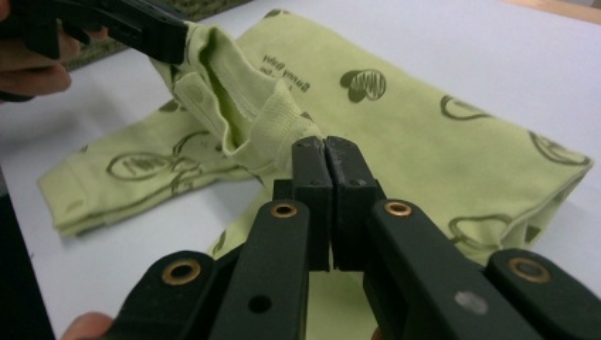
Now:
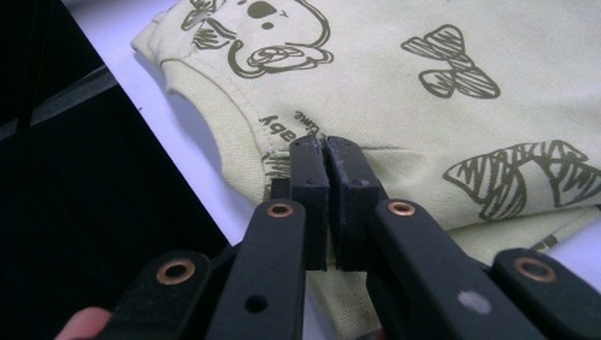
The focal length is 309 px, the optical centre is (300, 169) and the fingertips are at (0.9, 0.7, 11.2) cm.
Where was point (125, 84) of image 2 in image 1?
[24, 229]
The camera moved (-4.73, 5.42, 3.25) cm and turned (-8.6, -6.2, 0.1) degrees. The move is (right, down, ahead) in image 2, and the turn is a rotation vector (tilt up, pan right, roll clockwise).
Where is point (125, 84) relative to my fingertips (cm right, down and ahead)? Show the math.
In image 1: (24, 229)
Lens distortion: small
With the camera's turn undone = (24, 229) rotated by (8.6, 6.2, -0.1) degrees = (83, 179)
Shift in y = 179 - 84 = 95 px
Pixels from centre = 179 - 169 = 10 px
Depth = (focal length * move down - pixels from centre * move ahead) / shift = (309 * 5.42 - 10 * 3.25) / 95 = (1674.78 - 32.5) / 95 = 1642.28 / 95 = 17.3 cm
Right of the camera = (x - centre x) * depth / focal length = (125 - 300) * 17.3 / 309 = -9.8 cm
Down from the camera = (y - centre y) * depth / focal length = (84 - 169) * 17.3 / 309 = -4.8 cm
From the fingertips = (right, down, depth) - fingertips = (-9.8, -4.8, 17.3) - (0.9, 0.7, 11.2) = (-10.7, -5.5, 6.1) cm
If I closed now, would that point be between the fingertips? no
